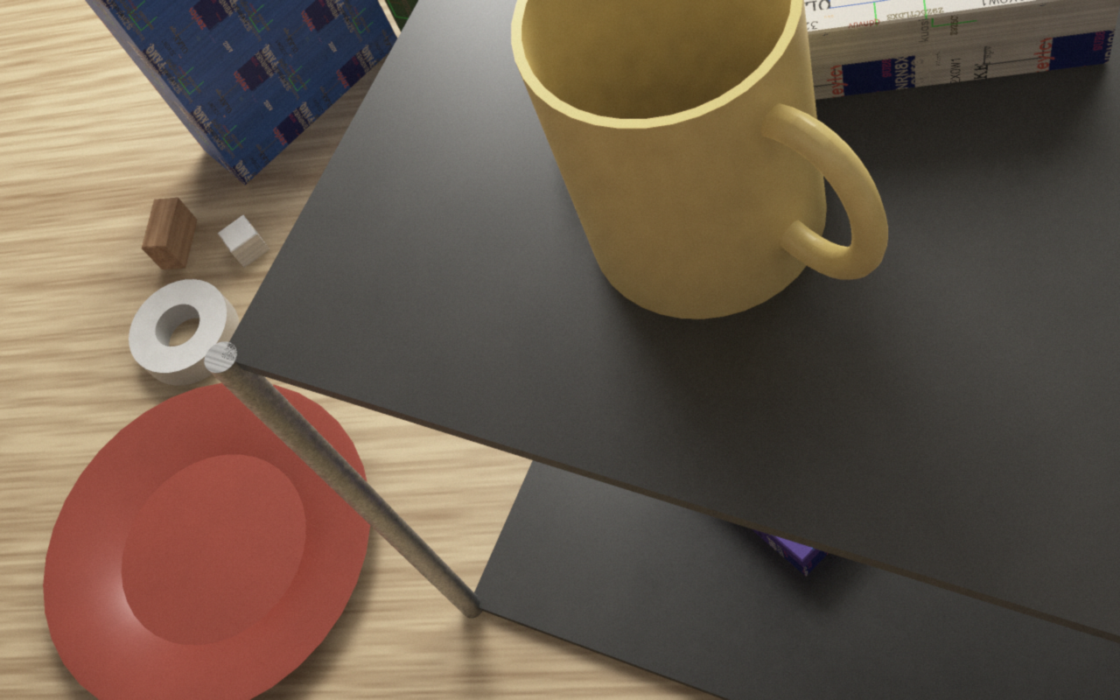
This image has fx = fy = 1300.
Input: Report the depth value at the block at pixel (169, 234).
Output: 883 mm
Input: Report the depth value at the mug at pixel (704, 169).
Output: 359 mm
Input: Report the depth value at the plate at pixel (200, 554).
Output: 789 mm
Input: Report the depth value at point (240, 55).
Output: 856 mm
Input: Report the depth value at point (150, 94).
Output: 991 mm
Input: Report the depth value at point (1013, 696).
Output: 639 mm
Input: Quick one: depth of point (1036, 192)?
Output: 423 mm
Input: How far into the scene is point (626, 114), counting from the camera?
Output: 448 mm
